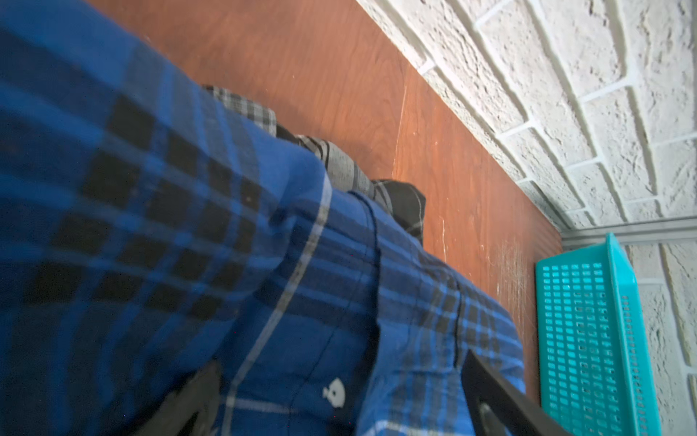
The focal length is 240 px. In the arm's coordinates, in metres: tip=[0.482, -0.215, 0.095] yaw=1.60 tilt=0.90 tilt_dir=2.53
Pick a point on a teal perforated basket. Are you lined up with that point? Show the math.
Teal perforated basket: pixel (596, 377)
Spot straight below the gripper: (267, 333)
Offset right in the image ≈ 0.435 m
Offset up in the image ≈ -0.093 m
Image right, in the arm's axes = (cos(yaw), sin(yaw)) = (cos(1.60), sin(1.60)) = (-0.029, 1.000)
Image up, in the arm's axes = (-sin(yaw), cos(yaw)) = (-1.000, -0.029)
Move = offset right · image right + offset up · image up = 0.435 · (-0.029, 1.000) + (-0.093) · (-1.000, -0.029) = (0.080, 0.438) m
Goal = tip + move = (0.482, -0.215) + (0.080, 0.438) = (0.562, 0.223) m
Distance to move = √(0.080² + 0.438²) = 0.445 m
Lined up (within 0.02 m)? 0.445 ≥ 0.02, so no
